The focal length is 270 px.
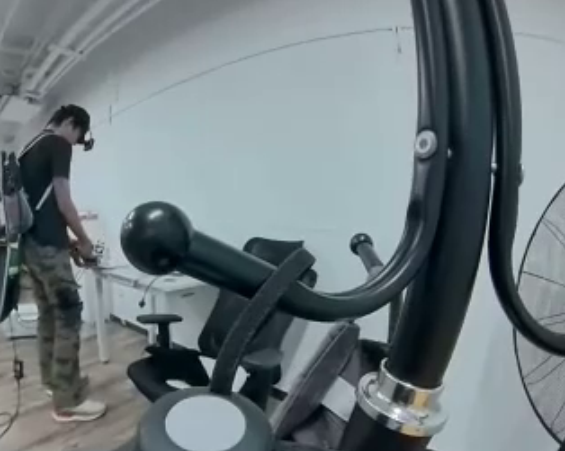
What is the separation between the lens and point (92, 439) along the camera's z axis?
2.638 feet

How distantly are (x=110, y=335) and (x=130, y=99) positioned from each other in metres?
2.219

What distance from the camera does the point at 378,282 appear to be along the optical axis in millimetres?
118

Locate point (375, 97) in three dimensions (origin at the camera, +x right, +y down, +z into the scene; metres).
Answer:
(0.465, -0.633, 1.381)

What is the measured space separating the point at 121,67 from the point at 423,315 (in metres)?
3.205

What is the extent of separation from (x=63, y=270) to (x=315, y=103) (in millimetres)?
1515

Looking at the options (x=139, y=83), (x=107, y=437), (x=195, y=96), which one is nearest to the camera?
(x=107, y=437)

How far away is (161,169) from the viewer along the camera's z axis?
201.2 cm

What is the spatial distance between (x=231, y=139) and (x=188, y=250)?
1.776 m

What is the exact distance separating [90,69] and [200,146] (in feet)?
7.623

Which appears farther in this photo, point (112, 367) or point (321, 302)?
point (112, 367)

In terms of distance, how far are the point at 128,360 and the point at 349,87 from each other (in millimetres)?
2281

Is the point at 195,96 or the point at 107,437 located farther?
the point at 195,96

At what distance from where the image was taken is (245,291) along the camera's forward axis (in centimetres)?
8.7

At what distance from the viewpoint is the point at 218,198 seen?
175.9 cm

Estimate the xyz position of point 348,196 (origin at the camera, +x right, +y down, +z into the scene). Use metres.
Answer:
(0.322, -0.145, 1.407)

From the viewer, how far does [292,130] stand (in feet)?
5.141

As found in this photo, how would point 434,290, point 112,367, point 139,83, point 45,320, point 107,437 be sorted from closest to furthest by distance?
point 434,290 < point 107,437 < point 45,320 < point 112,367 < point 139,83

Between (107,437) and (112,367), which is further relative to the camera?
(112,367)

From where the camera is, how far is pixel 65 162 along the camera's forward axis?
98.6cm

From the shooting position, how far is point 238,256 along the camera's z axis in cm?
8.6

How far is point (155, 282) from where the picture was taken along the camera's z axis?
4.135 ft

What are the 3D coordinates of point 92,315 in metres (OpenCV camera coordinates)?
(-1.814, 0.793, 2.063)
